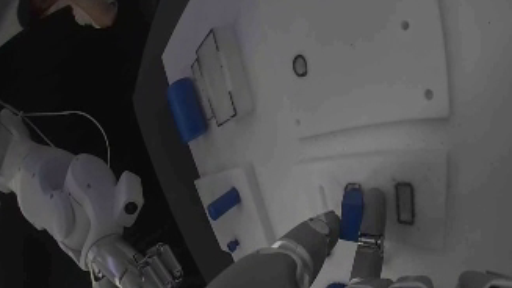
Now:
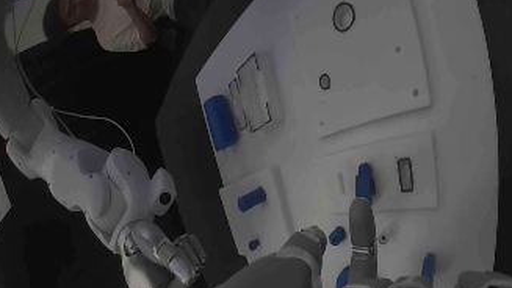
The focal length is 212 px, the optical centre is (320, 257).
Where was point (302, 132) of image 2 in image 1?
[277, 128]
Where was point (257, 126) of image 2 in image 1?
[223, 119]
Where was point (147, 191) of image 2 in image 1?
[112, 201]
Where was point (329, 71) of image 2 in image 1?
[306, 51]
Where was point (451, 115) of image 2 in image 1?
[477, 133]
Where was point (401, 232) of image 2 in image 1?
[396, 263]
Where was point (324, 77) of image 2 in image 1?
[300, 59]
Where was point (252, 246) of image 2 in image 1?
[232, 247]
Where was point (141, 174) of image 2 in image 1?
[105, 182]
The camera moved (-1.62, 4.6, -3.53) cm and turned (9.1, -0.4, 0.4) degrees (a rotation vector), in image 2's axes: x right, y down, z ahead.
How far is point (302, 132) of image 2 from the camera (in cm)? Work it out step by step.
Match in image 1: (277, 128)
Lens distortion: too large to triangulate
Depth by eye ≈ 20.4 cm
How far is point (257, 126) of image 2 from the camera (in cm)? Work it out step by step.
Match in image 1: (223, 119)
Lens distortion: too large to triangulate
Depth by eye ≈ 21.0 cm
